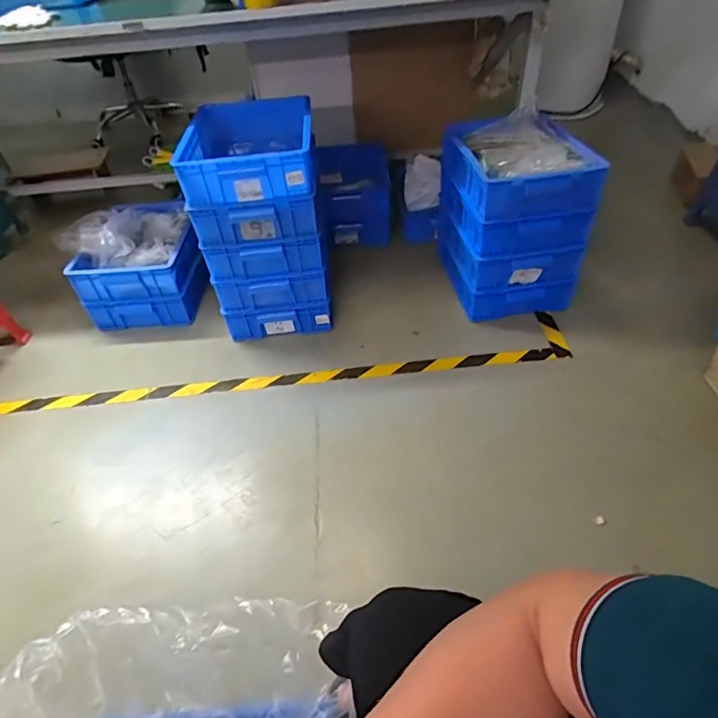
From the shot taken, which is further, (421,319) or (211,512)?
(421,319)

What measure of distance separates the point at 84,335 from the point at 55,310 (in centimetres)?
13.3

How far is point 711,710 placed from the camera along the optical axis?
22.9 centimetres

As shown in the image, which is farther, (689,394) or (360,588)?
(689,394)

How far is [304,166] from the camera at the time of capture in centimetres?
105.1

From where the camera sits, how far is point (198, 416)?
1.209 metres

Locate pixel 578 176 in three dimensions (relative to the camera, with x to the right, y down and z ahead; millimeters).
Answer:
(478, -398, 1070)

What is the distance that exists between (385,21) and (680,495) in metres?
1.470

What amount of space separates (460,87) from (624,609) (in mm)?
1761

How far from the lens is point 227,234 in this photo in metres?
1.162

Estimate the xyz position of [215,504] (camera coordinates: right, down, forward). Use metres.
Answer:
(-0.299, 0.302, 1.021)

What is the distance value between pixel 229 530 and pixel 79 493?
0.370 metres

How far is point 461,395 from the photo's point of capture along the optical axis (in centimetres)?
114.3

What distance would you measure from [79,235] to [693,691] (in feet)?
5.177

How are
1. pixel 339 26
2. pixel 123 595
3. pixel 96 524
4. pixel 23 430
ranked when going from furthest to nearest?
pixel 339 26
pixel 23 430
pixel 96 524
pixel 123 595

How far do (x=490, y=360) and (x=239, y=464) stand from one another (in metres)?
0.671

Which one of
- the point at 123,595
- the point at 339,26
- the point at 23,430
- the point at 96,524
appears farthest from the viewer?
the point at 339,26

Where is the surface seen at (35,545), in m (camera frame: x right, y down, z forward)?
(-0.662, 0.382, 1.004)

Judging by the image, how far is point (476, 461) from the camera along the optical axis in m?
1.099

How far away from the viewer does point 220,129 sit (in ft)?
4.623

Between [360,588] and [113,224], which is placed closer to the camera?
[360,588]

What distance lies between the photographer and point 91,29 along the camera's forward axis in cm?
110.6

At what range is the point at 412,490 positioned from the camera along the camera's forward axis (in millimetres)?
1075
